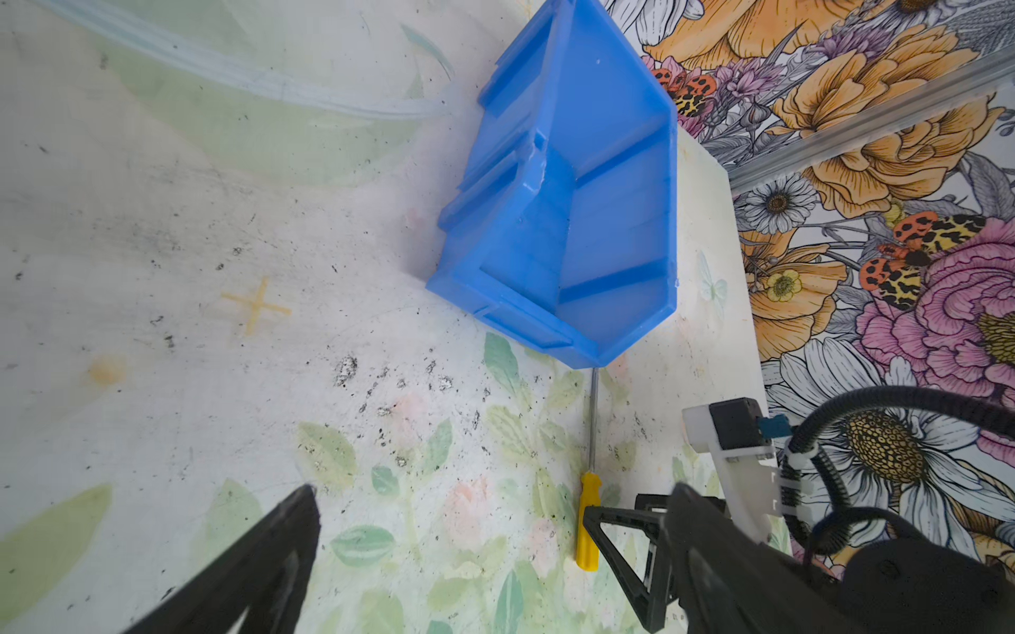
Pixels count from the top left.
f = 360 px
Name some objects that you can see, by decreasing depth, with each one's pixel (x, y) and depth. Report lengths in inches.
blue plastic bin: [560, 227]; 14.7 in
clear plastic lid: [371, 60]; 10.9 in

